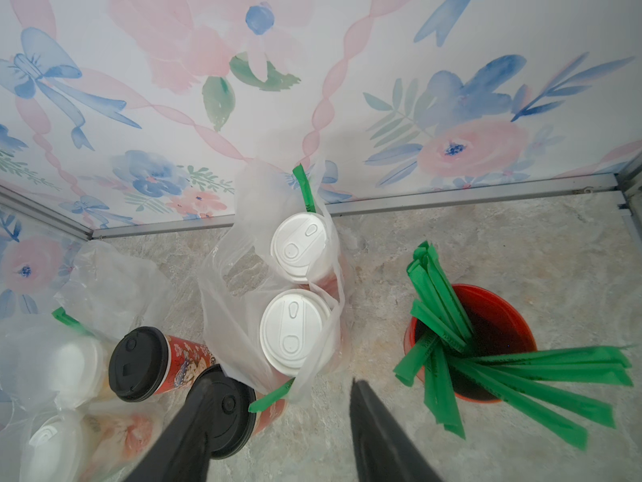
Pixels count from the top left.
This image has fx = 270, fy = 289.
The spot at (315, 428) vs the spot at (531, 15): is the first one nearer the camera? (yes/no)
No.

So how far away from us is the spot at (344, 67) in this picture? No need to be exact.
33 cm.

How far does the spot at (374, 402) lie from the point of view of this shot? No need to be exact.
8 cm.

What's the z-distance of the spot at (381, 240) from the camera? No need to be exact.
51 cm.

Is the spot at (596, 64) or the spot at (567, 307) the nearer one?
The spot at (596, 64).

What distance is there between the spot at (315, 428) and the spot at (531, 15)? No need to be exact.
53 cm.

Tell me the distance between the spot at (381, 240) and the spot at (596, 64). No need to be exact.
31 cm.

